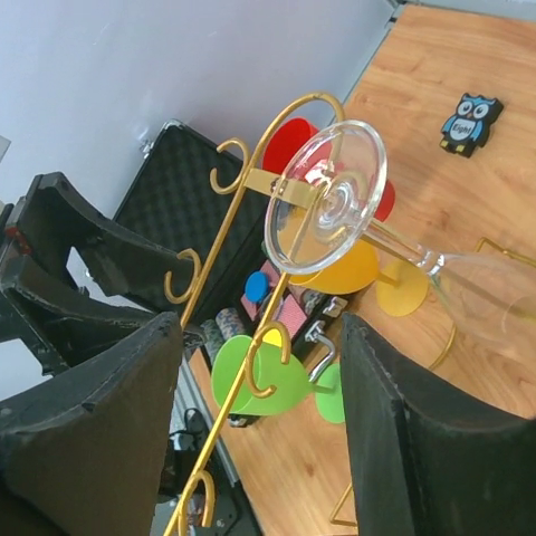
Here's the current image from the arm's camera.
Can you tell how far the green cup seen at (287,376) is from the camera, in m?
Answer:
The green cup seen at (287,376) sits about 0.506m away.
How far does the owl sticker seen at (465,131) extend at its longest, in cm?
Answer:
Looks like 7.2cm.
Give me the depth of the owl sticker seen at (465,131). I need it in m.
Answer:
I'd say 0.554m.
